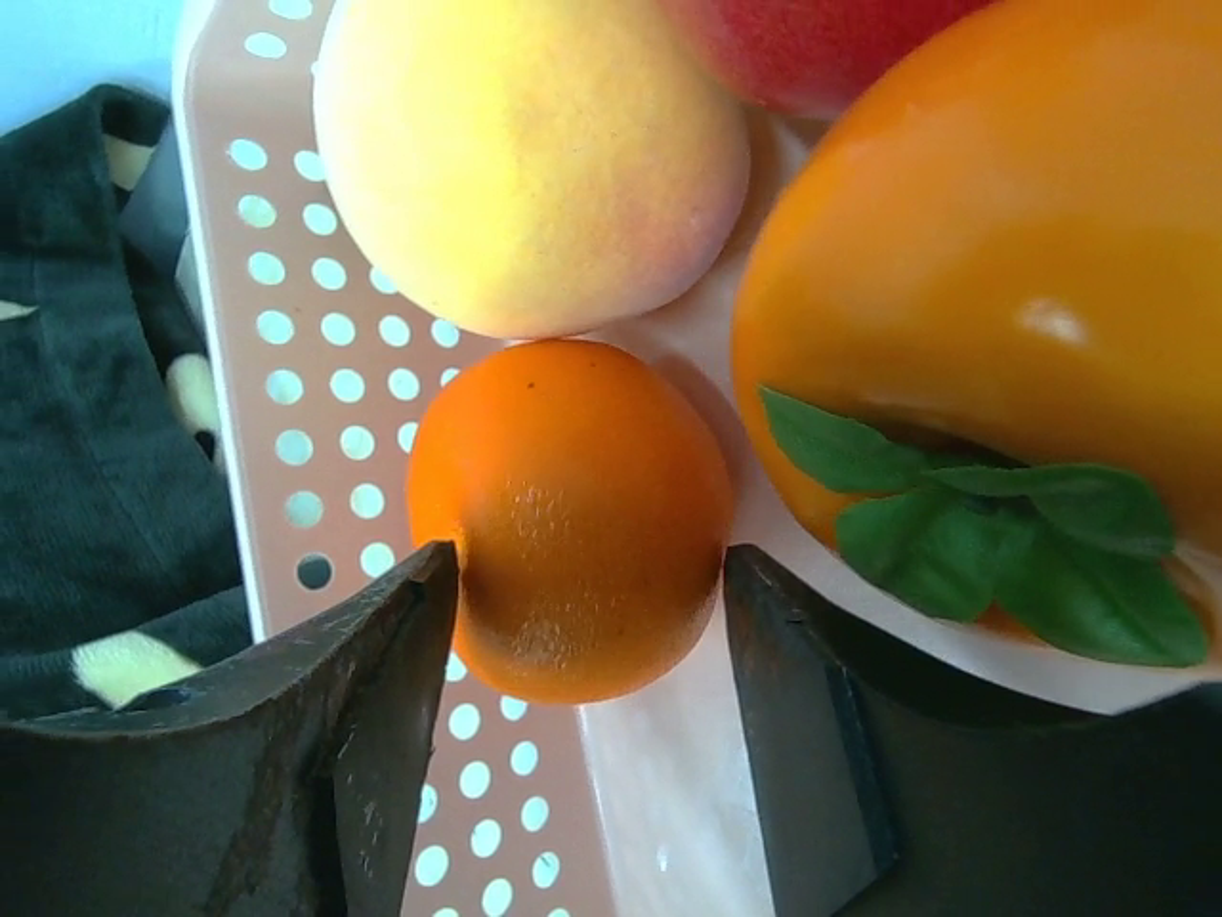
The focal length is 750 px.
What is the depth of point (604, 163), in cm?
13.3
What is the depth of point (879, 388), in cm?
8.5
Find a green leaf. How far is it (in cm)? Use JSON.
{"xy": [923, 545], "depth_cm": 9.3}
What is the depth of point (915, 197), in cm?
7.7
